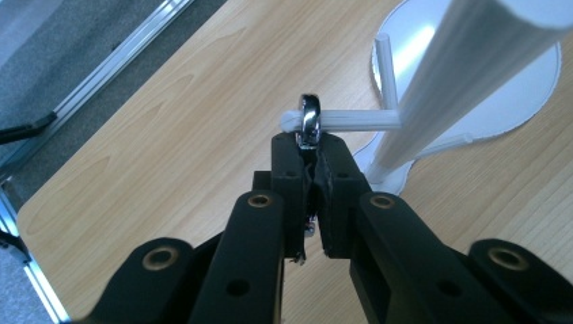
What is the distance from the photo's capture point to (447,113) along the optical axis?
113 millimetres

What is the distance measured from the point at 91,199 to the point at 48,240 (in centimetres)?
7.2

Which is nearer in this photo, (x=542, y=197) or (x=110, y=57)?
(x=542, y=197)

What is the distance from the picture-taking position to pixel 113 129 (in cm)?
36.2

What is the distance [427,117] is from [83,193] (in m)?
0.386

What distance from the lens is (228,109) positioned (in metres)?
0.339

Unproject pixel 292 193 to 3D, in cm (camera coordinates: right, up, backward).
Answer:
(0.2, -0.9, -8.7)

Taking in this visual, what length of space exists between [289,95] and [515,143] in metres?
0.227

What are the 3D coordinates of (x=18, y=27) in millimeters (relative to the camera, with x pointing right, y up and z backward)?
(-1195, 599, -1307)

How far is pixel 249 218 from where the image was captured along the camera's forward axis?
72 millimetres

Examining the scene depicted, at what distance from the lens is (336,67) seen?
1.066 ft

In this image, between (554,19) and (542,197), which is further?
(542,197)

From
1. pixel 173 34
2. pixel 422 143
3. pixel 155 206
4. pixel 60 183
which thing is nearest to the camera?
pixel 422 143

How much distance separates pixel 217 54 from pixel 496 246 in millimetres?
351

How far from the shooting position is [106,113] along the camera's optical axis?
1.178 metres

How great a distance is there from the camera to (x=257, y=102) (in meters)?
0.334

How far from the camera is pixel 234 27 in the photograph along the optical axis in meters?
0.357
